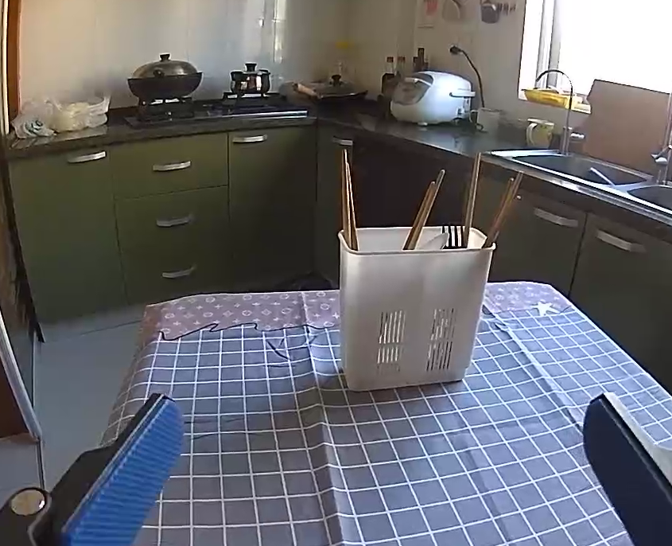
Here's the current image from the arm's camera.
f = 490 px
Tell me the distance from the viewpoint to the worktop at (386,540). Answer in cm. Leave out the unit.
32.9
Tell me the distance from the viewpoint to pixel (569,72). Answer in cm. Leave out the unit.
162.1
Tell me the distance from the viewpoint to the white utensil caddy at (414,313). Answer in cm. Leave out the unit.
46.3
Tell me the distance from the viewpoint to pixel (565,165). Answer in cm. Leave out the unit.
145.9
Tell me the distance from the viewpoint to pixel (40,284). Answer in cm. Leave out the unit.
167.1
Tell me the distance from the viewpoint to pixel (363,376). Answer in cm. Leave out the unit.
49.0
